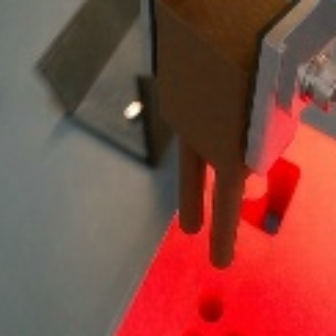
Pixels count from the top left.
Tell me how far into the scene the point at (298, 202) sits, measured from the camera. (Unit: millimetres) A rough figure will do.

253 millimetres

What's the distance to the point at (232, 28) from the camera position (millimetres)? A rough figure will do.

127 millimetres

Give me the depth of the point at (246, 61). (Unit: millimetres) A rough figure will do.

120 millimetres

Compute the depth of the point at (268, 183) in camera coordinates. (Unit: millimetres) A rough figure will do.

288 millimetres

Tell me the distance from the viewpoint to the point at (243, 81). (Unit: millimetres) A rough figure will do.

120 millimetres

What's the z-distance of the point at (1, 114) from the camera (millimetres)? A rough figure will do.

366 millimetres

